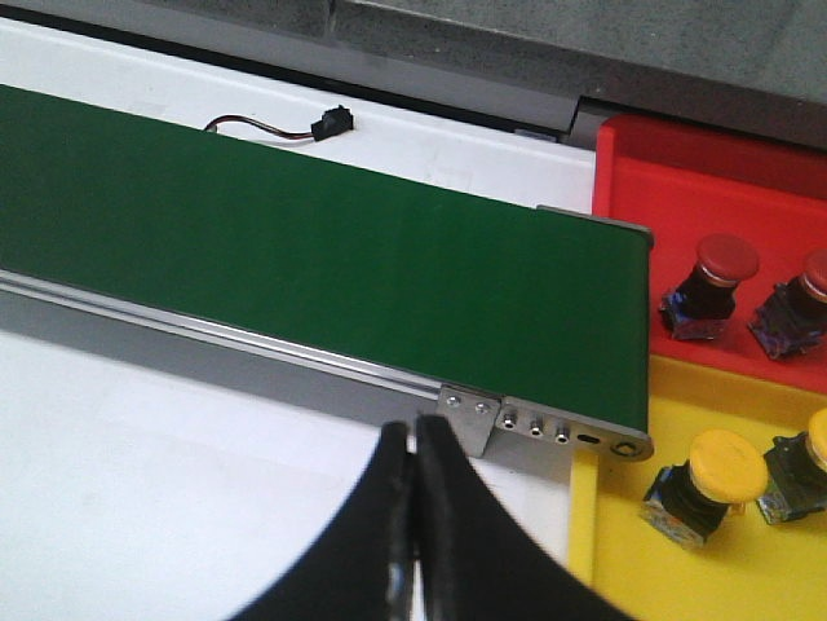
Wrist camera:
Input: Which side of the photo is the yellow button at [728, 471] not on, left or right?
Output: Left
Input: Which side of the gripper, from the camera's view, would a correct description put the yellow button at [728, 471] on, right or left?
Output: Right
